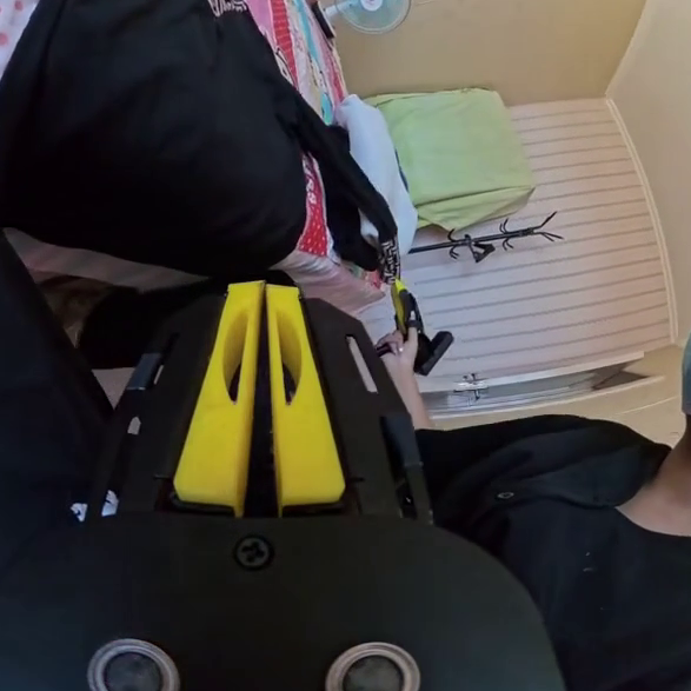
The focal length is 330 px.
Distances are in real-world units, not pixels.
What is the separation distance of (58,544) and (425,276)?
2718 millimetres

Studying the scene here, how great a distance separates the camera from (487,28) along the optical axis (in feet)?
4.79

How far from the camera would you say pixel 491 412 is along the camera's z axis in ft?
5.73

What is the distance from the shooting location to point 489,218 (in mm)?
2375

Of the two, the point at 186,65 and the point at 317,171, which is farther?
the point at 317,171

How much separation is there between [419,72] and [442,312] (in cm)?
183.0

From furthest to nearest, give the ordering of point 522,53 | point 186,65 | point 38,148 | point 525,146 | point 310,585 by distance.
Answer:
point 525,146 → point 522,53 → point 186,65 → point 38,148 → point 310,585

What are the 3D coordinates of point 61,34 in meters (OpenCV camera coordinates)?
(-0.162, -0.185, 0.087)

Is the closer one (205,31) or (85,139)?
(85,139)

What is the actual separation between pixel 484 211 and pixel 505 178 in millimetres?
305

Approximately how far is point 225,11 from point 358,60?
197.3 centimetres

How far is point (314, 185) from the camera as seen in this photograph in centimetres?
59.6

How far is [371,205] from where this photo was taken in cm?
64.3

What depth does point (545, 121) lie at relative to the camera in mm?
2300

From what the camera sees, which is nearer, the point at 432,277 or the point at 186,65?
the point at 186,65

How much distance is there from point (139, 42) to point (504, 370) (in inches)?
111.65

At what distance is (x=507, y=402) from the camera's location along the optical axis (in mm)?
1889

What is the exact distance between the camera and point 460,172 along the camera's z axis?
7.029 feet

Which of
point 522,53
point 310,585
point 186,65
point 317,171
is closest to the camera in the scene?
point 310,585

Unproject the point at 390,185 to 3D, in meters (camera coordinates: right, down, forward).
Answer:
(0.115, -0.358, 0.705)

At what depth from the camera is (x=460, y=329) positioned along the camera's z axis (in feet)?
8.49

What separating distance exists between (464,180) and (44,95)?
2.52 metres

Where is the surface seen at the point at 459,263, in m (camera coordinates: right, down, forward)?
(0.925, -0.618, 2.541)
